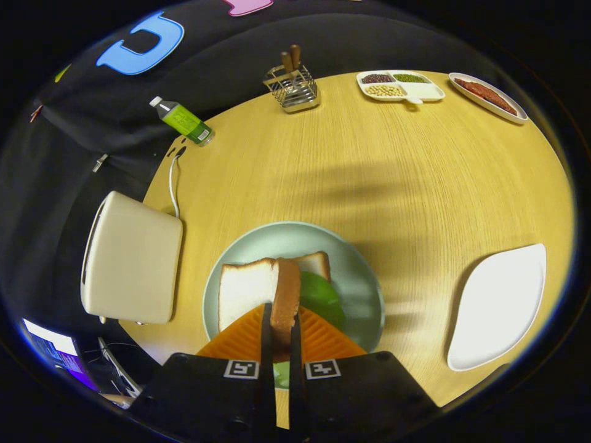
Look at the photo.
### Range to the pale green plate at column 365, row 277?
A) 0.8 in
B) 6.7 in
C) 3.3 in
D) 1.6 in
B) 6.7 in

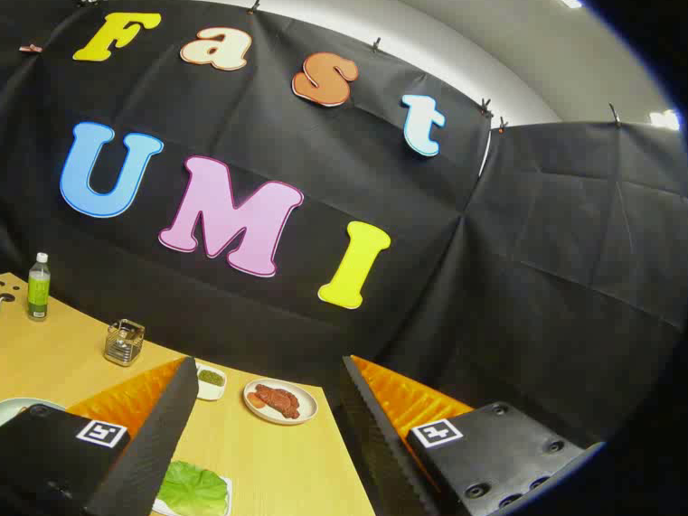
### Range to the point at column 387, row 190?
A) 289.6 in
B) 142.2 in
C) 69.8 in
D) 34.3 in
D) 34.3 in

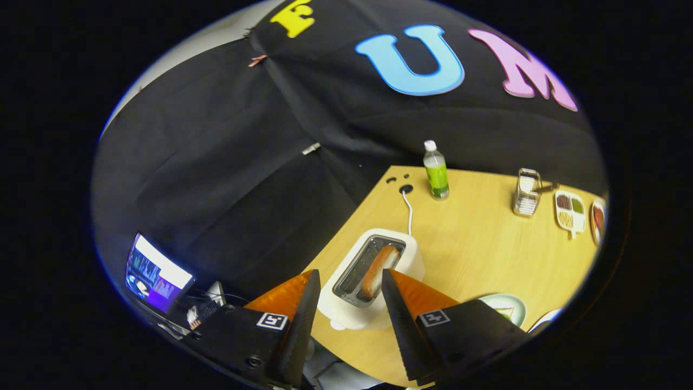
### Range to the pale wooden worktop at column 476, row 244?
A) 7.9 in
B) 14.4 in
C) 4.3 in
B) 14.4 in

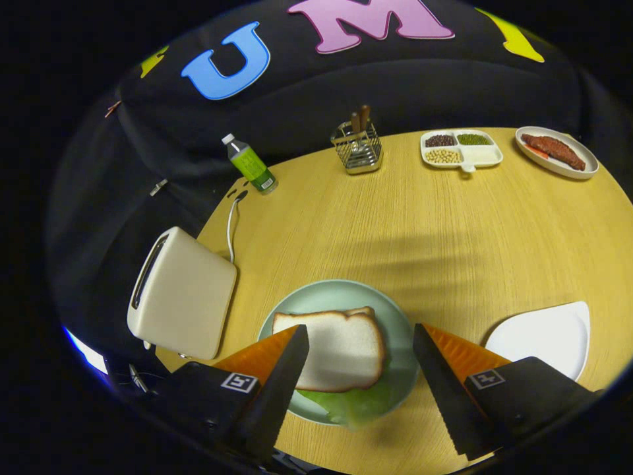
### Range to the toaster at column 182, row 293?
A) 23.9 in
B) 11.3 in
B) 11.3 in

